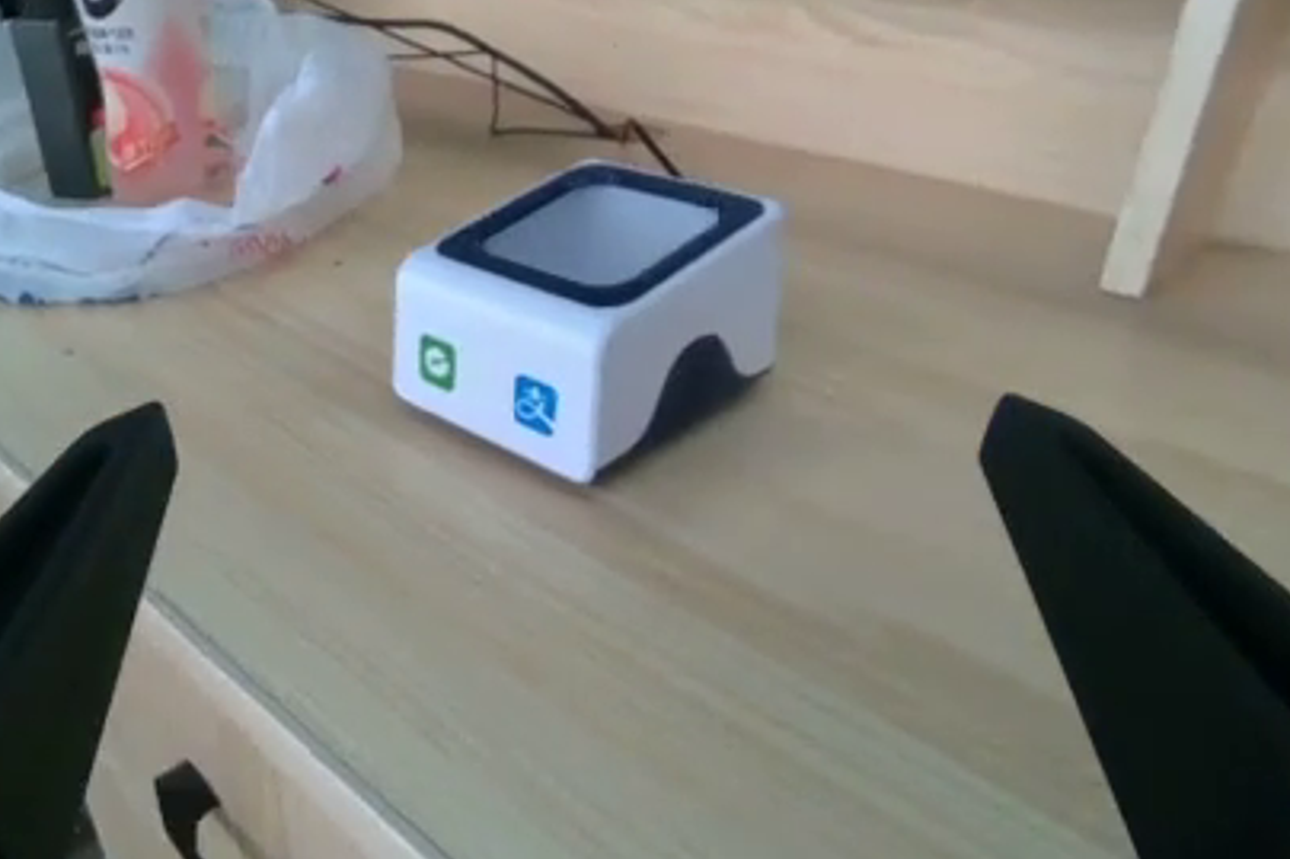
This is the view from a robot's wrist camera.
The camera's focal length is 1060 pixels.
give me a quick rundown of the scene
A white box-shaped device with a dark-framed window on top and green and blue icons on its front sits on a light wood surface, with a dark cable behind it. To the left is an open plastic bag holding a pinkish bottle and a dark box. Two black gripper fingers come in from the sides, and a drawer front with a dark handle shows at the lower left.
Is the scanner @ x=595, y=317 more than 70 millimetres in width? Return a boolean.
True
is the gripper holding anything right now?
No, the jaws are open and empty.
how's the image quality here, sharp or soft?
It's a bit soft and low-res, but the lighting is good enough to make out the main objects.
